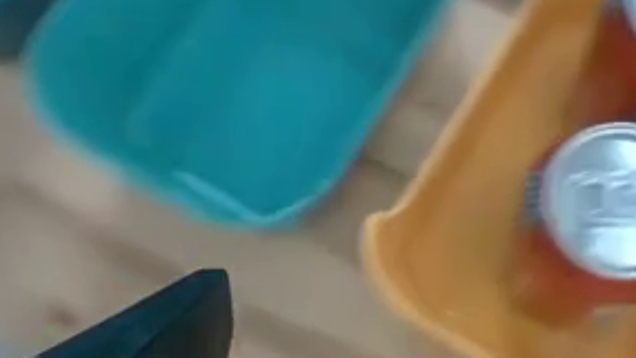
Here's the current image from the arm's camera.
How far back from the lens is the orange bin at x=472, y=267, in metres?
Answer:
0.354 metres
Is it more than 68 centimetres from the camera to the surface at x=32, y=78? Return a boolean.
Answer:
false
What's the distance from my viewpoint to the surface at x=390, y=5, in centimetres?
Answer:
39.9 centimetres
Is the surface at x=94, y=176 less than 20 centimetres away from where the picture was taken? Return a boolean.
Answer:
false
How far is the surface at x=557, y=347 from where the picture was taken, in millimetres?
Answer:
333 millimetres
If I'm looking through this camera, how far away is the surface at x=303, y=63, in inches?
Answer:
15.7 inches
